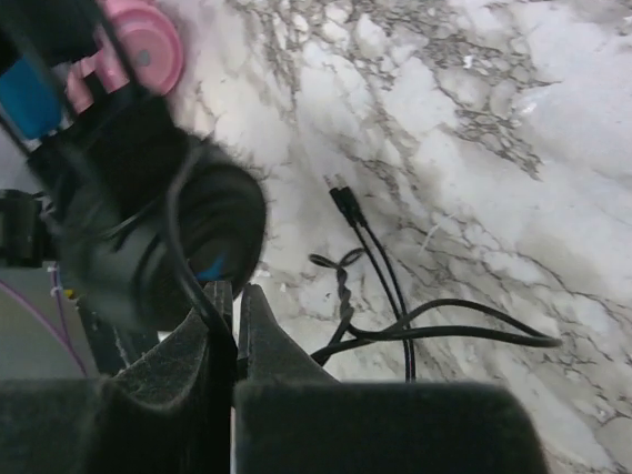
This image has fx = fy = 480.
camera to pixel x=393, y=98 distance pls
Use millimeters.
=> ~364 mm
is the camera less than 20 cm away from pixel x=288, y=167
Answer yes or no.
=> no
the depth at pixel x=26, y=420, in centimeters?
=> ~3.0 cm
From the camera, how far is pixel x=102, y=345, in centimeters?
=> ~57.8 cm
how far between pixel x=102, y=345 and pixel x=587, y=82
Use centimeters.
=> ~55.6 cm
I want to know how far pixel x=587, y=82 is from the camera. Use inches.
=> ~11.6 in
